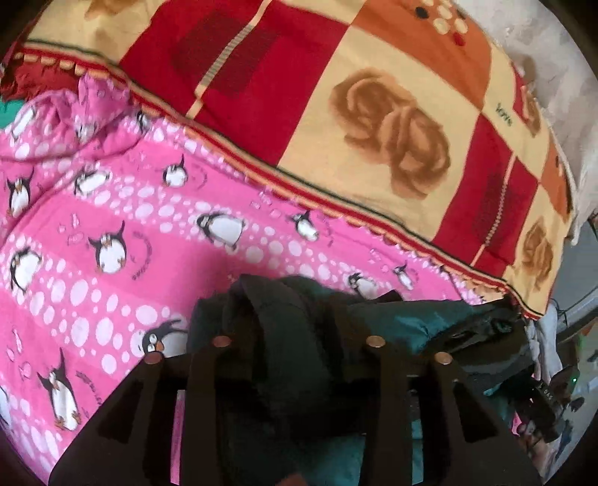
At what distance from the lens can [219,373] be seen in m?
0.066

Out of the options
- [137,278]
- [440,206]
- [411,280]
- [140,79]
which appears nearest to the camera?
[137,278]

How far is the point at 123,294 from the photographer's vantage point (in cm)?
14.3

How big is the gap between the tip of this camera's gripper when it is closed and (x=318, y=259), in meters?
0.154

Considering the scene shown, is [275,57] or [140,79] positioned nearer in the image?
[140,79]

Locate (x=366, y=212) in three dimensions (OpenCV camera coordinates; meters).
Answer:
(0.101, -0.047, 0.323)

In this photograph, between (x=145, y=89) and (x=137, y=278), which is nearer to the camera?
(x=137, y=278)

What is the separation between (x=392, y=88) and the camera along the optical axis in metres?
0.264

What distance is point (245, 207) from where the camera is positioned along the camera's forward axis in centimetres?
27.3

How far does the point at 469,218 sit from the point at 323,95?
322 millimetres

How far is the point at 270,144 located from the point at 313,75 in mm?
121

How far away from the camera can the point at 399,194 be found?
31.0 centimetres

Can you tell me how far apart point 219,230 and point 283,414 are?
19.4 centimetres

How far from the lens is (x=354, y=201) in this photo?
315 millimetres

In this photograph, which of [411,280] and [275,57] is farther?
[411,280]

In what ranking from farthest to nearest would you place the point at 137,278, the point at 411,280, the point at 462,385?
the point at 411,280 → the point at 137,278 → the point at 462,385

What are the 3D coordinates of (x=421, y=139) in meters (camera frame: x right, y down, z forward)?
(0.188, -0.159, 0.284)

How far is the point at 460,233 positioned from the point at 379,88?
28.1 centimetres

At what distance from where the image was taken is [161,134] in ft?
0.847

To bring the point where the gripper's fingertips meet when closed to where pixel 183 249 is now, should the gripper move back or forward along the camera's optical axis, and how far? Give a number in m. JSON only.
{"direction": "forward", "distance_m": 0.065}

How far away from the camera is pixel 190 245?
20.2 centimetres

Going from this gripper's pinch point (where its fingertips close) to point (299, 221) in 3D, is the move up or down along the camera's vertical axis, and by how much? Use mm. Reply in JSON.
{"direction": "up", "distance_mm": 66}

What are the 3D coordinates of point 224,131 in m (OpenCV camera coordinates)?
(-0.094, -0.149, 0.267)

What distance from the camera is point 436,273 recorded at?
14.80 inches

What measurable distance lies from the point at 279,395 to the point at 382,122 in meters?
0.335

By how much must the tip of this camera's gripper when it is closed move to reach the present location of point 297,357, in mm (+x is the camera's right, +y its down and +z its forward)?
(1, 12, -43)

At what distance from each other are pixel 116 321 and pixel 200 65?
0.309 meters
